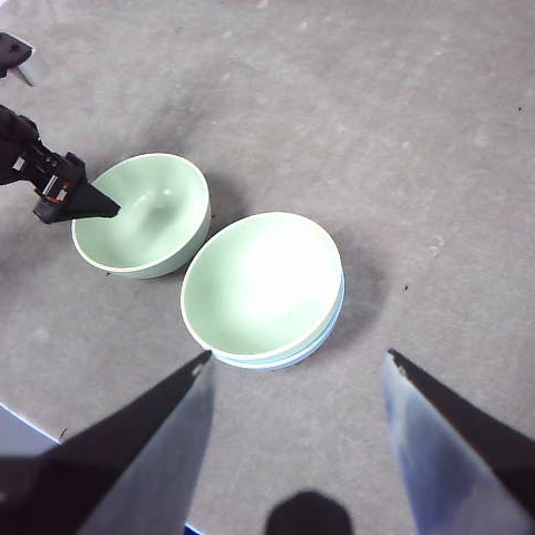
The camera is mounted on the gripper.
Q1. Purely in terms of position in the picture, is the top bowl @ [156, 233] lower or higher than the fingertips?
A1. higher

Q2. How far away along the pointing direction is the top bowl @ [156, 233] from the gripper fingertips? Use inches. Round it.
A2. 15 in

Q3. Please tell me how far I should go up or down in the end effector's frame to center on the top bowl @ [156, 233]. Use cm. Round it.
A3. 8 cm down

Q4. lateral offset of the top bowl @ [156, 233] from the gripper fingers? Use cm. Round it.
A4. 15 cm to the left

